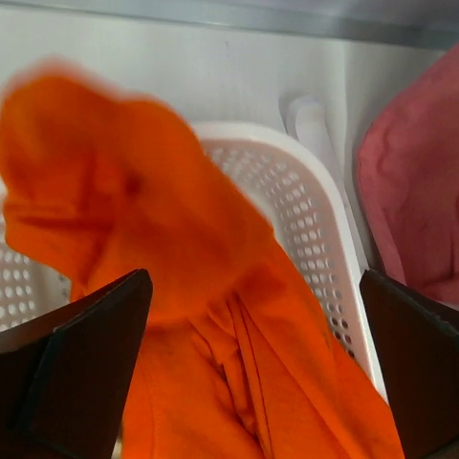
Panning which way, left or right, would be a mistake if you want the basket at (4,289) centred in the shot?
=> Right.
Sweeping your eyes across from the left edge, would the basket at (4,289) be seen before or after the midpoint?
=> Before.
